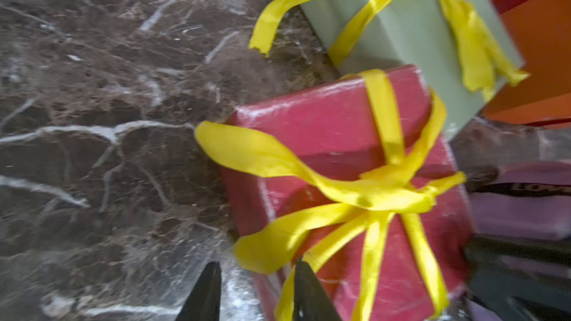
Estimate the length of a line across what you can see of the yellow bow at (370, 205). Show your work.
True span ≈ 14.5 cm
Edge pixels: (233, 248), (464, 176)
Span in pixels = √((464 - 233)² + (248 - 176)²) = 242 px
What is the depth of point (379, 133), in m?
0.13
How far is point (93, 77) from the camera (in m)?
0.17
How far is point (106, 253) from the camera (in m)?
0.15
